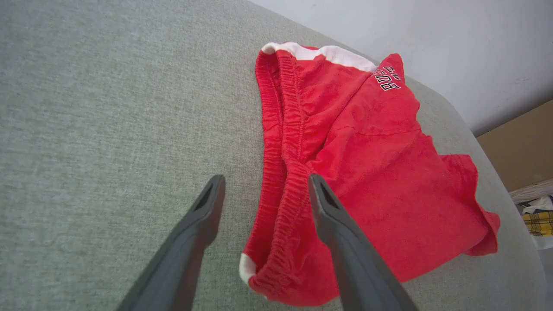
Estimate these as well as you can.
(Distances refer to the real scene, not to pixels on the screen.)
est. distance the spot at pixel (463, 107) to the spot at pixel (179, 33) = 0.993 meters
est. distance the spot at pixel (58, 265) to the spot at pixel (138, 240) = 0.034 meters
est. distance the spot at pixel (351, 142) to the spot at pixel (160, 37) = 0.189 meters
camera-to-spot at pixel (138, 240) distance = 0.111 meters
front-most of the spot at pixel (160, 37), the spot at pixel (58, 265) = the spot at pixel (58, 265)
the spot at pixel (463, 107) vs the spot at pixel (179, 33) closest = the spot at pixel (179, 33)
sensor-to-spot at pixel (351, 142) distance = 0.193 meters
